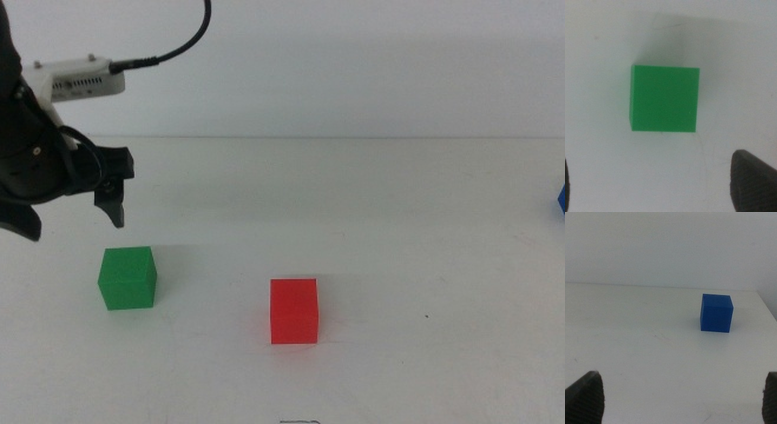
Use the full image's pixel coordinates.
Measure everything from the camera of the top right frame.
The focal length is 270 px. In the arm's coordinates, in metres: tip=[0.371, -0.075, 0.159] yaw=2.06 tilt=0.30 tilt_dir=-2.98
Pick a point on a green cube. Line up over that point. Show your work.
Green cube: at (664, 98)
Where the gripper would land: (639, 134)
Offset right in the image ≈ 0.021 m
Offset up in the image ≈ 0.026 m
Image right, in the arm's axes = (cos(yaw), sin(yaw)) = (cos(2.06), sin(2.06)) = (-0.470, 0.883)
Image up, in the arm's axes = (-sin(yaw), cos(yaw)) = (-0.883, -0.470)
Move = offset right × image right + offset up × image up = 0.021 × (-0.470, 0.883) + 0.026 × (-0.883, -0.470) = (-0.033, 0.006) m
Target = tip + move = (0.371, -0.075) + (-0.033, 0.006) = (0.338, -0.069) m
Distance to move = √((-0.033)² + 0.006²) = 0.034 m
Already lined up (within 0.02 m)? 0.034 ≥ 0.02, so no
